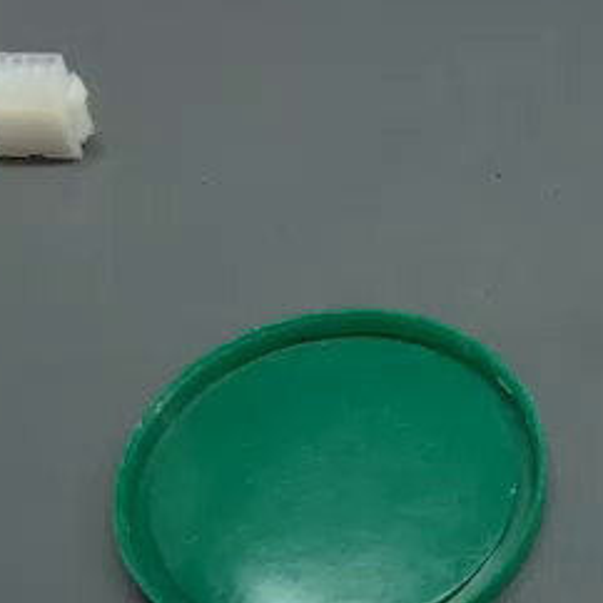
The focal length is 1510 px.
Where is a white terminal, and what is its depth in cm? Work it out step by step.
Position in the image: (26, 98)
Endpoints: (27, 53), (27, 155)
Size in pixels = 155 − 53 = 102 px
Physical size ≈ 2.6 cm
Depth = focal length × physical size ÷ size in pixels = 1510 × 2.6 ÷ 102 = 38.5 cm
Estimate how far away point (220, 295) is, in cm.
35.3
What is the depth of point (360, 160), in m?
0.38
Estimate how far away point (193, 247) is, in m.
0.36
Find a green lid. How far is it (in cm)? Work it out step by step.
Position in the image: (330, 487)
Endpoints: (118, 490), (544, 490)
Size in pixels = 544 − 118 = 426 px
Physical size ≈ 8.6 cm
Depth = focal length × physical size ÷ size in pixels = 1510 × 8.6 ÷ 426 = 30.5 cm
